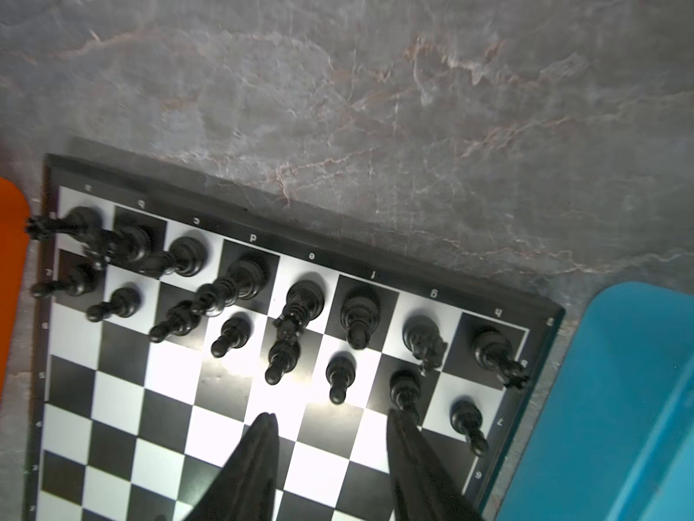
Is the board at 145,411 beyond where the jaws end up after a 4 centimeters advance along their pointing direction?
Yes
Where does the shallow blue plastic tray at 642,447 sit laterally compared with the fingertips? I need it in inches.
right 4.6
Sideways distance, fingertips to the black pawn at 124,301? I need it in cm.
left 10.9
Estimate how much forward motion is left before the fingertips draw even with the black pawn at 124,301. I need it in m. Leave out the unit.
0.070
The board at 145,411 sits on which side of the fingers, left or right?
left
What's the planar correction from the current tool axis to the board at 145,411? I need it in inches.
left 4.3, down 2.6
